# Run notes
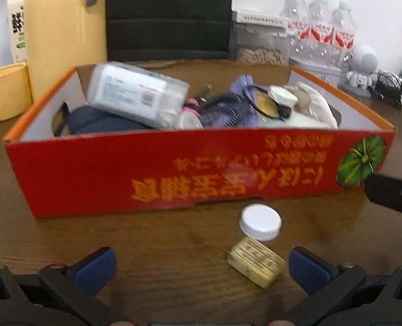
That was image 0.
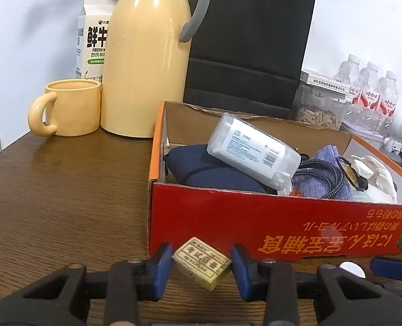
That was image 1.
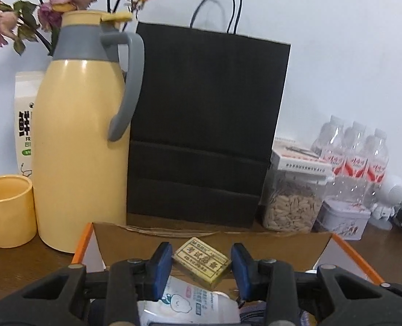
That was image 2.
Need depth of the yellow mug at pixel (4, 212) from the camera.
Approximately 28.7cm.

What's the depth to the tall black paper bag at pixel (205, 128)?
The depth is 44.3cm.

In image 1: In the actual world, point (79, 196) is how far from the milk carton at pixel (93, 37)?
Estimated: 32.0cm.

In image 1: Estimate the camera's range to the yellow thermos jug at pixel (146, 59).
It's roughly 37.4cm from the lens.

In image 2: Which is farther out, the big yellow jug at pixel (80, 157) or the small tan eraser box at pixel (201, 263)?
The more distant is the big yellow jug.

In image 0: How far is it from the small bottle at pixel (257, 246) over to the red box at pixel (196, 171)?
About 6.6cm, straight-line.

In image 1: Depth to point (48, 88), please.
Roughly 36.3cm.

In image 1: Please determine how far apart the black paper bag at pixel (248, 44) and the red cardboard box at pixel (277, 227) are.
They're about 41.4cm apart.

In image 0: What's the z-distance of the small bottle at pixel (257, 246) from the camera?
16.6cm from the camera.

